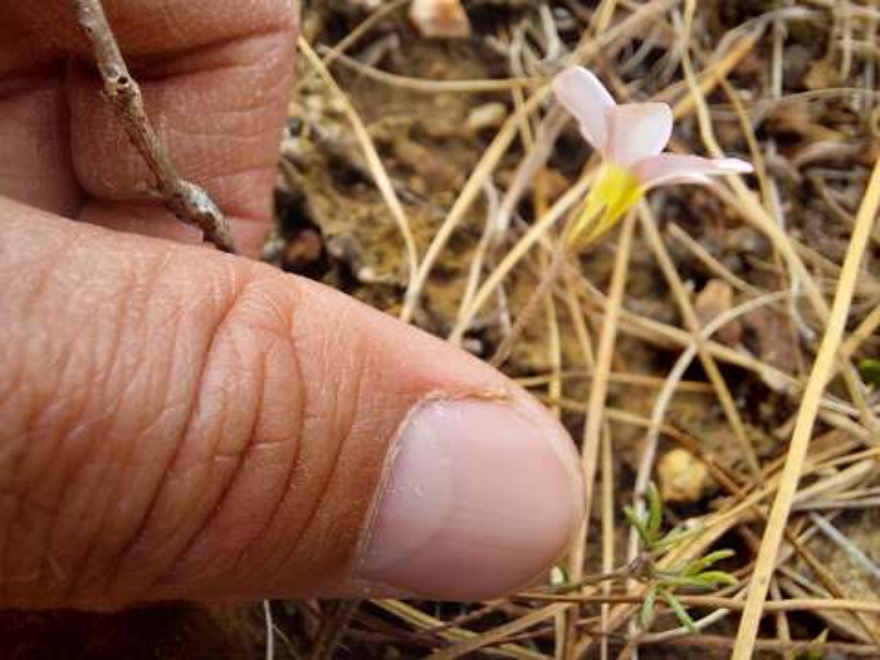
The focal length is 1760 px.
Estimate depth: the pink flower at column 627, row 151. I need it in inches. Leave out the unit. 5.5
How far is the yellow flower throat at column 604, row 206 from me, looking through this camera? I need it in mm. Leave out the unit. 145
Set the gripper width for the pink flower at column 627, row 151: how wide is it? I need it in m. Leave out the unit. 0.013
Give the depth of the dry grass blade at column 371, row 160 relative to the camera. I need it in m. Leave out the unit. 0.182
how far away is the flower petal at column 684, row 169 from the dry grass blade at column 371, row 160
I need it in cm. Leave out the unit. 5.3
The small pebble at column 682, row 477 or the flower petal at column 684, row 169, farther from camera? small pebble
